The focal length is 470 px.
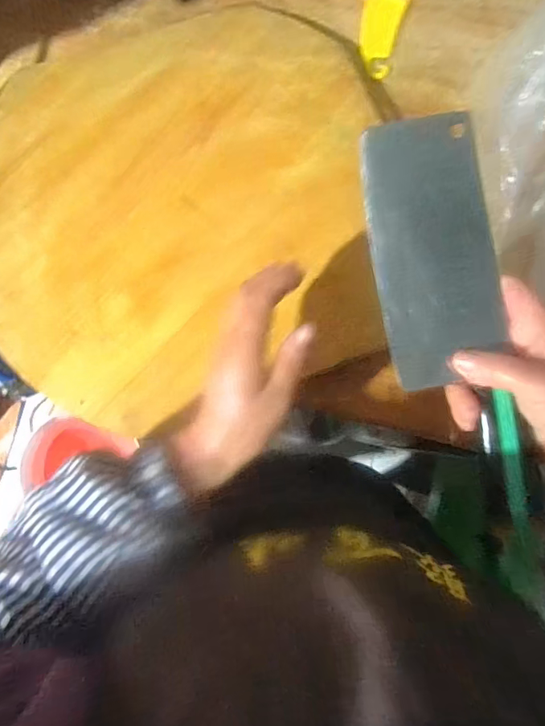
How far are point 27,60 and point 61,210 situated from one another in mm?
168

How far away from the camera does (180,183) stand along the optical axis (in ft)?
1.422

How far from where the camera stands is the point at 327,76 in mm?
443

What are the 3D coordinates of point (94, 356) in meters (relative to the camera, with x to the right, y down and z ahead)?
(-0.151, -0.005, 0.403)

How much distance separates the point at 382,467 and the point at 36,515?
894mm

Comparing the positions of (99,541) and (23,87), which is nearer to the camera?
(99,541)

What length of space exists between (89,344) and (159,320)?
6.2 centimetres

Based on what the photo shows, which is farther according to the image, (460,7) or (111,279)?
(460,7)

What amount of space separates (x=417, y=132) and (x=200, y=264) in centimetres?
20.5

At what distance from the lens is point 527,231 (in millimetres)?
373

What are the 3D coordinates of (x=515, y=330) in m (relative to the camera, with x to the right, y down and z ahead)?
(0.156, -0.021, 0.304)

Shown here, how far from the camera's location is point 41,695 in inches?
7.56

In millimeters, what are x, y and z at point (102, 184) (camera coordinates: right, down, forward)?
(-152, -160, 428)

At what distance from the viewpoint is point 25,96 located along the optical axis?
42.2 cm

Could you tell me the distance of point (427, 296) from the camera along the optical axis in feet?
1.018

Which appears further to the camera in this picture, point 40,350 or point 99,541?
point 40,350

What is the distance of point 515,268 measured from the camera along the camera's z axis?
438 mm

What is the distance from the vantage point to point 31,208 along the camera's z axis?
41.9 cm

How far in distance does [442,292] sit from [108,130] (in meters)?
0.330

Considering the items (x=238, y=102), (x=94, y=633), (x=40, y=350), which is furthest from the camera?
(x=238, y=102)

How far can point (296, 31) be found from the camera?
448mm

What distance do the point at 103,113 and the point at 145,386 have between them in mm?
250

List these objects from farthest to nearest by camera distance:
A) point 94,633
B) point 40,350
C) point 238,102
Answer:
point 238,102 → point 40,350 → point 94,633
